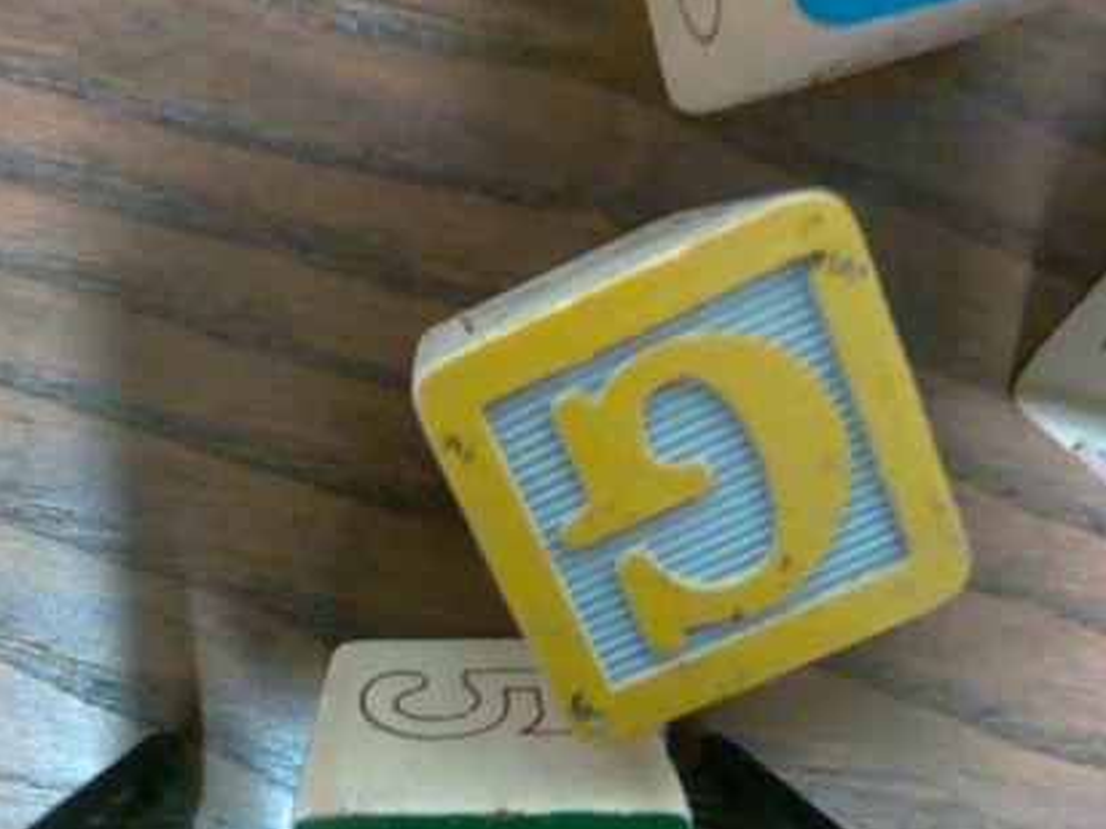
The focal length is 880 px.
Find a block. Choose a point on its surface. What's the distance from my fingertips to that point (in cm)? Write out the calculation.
Where the fingertips would meet: pixel (419, 784), depth ≈ 9.5 cm
Block: pixel (669, 409), depth ≈ 5.7 cm
Forward = object depth - fingertip depth = 5.7 - 9.5 = -3.8 cm
Right of the fingertips ≈ 1.7 cm
Down from the fingertips ≈ -3.8 cm
Straight-line distance = √(forward² + right² + down²) = √((-3.8)² + 1.7² + (-3.8)²) = 5.6 cm
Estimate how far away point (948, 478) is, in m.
0.089
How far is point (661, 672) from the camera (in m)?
0.061
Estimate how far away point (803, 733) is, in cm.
9.6
